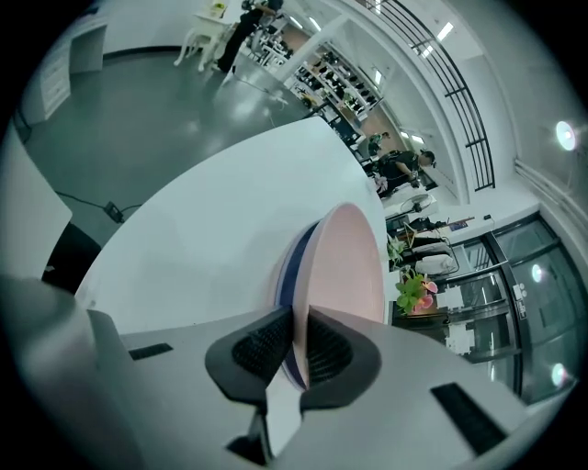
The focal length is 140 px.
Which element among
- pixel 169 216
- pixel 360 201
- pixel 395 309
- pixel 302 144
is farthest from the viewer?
pixel 395 309

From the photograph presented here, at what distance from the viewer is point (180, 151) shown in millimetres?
861

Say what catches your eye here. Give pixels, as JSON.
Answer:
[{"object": "blue plate", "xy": [288, 276]}]

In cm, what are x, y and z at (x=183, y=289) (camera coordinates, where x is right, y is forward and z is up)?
(-11.9, 11.6, -5.4)

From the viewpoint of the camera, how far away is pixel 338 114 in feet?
4.517

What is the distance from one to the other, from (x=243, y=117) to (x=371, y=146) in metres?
3.130

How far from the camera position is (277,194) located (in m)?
0.233

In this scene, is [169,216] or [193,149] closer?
[169,216]

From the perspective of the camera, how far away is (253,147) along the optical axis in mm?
222

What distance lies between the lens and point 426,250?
8.439 feet

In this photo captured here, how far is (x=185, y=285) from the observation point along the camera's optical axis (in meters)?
0.118

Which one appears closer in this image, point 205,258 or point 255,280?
point 205,258

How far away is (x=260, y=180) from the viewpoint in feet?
0.709

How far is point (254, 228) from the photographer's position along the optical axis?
190mm

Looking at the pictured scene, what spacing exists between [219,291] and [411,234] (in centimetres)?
253.4

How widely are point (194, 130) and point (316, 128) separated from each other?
1353 mm

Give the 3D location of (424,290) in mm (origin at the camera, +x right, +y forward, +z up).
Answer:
(302, 256, -127)

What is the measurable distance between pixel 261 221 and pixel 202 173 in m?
0.107
